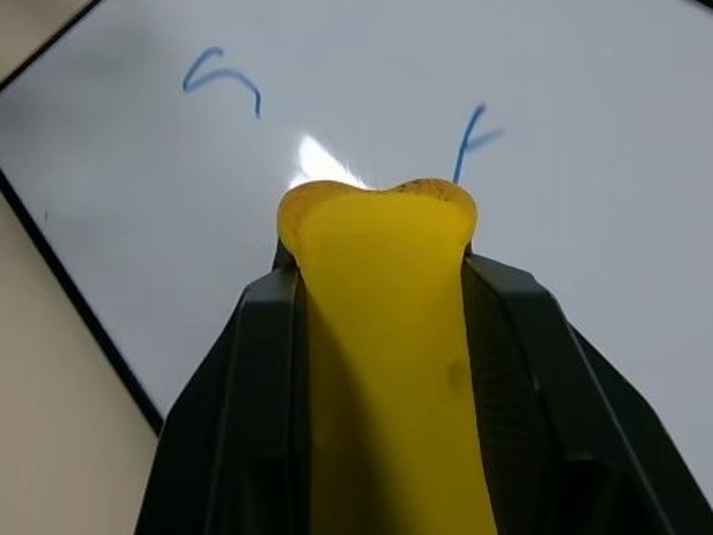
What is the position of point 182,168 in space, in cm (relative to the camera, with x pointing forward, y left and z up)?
(22.3, 6.2, 3.6)

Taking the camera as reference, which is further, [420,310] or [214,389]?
[420,310]

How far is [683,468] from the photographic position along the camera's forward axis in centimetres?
6.6

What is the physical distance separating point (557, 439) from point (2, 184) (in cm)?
23.2

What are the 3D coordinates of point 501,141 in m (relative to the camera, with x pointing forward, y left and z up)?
(0.206, -0.047, 0.041)

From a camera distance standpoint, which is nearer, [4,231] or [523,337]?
[523,337]

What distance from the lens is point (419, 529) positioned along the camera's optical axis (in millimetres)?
88

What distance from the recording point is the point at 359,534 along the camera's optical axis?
0.087m

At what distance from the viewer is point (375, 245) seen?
4.02 inches

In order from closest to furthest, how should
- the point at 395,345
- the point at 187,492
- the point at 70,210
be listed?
the point at 187,492, the point at 395,345, the point at 70,210

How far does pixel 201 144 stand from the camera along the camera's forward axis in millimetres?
225

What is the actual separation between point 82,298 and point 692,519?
0.195m

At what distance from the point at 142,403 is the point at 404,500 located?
13.1cm

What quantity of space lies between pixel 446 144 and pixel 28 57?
177 mm

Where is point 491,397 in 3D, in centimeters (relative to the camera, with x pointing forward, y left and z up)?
(8.4, -1.7, -1.7)

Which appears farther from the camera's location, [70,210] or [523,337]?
[70,210]

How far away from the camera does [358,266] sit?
0.100 m

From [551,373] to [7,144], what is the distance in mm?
237

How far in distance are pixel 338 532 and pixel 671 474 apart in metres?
0.042

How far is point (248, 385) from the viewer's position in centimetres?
6.8

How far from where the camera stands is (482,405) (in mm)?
90

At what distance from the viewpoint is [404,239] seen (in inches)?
4.07

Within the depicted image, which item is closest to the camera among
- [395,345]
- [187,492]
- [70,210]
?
[187,492]
